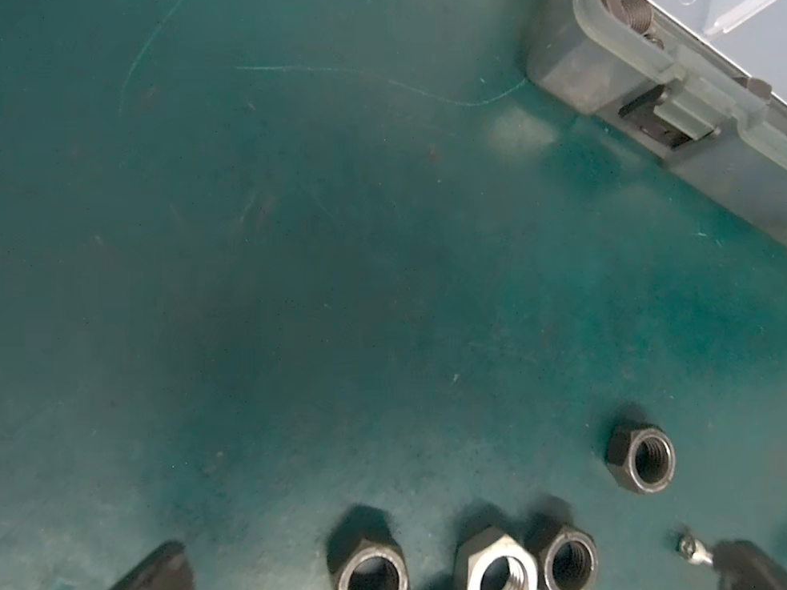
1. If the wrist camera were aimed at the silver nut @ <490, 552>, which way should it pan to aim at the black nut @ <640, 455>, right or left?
right
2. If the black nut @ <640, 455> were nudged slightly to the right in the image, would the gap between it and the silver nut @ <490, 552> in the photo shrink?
no
